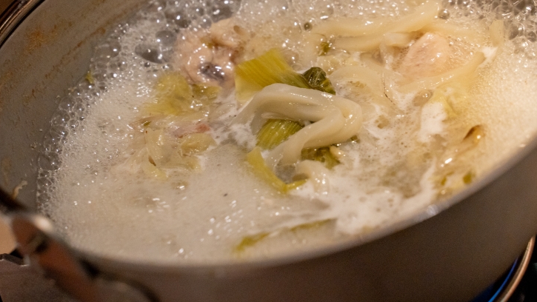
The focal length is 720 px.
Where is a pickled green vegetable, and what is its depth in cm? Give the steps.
Location: (265, 74)
Edge pixels: (235, 78), (301, 75)
Size in the image = √((301 − 235)² + (78 − 75)²) = 66 px
True size ≈ 2.3 cm
Distance = focal length × true size ÷ size in the image = 720 × 2.3 ÷ 66 = 25.1 cm
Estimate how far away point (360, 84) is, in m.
0.241
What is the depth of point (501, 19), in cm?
24.5
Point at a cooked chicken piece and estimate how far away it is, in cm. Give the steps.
Location: (211, 52)
Edge pixels: (182, 69), (246, 31)
Size in the image = √((246 − 182)² + (69 − 31)²) = 74 px
True size ≈ 2.8 cm
Distance = focal length × true size ÷ size in the image = 720 × 2.8 ÷ 74 = 27.2 cm
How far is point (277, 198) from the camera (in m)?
0.206
